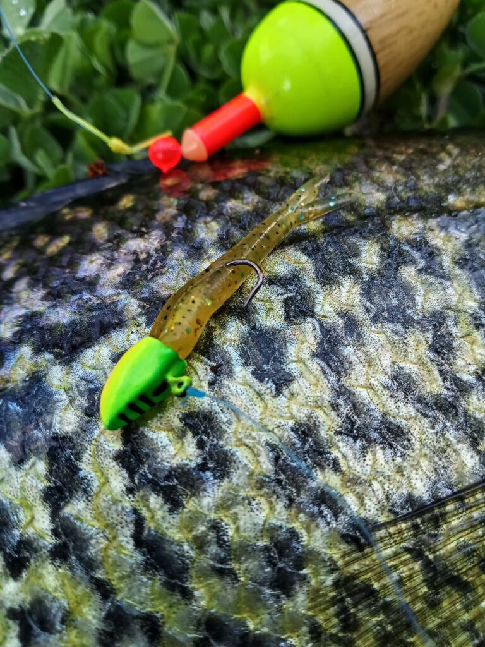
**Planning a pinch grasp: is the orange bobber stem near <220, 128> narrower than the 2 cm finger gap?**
yes

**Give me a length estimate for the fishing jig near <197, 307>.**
5.1 cm

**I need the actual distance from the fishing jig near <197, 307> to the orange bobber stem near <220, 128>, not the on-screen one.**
5.2 cm

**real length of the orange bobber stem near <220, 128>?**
1.8 cm

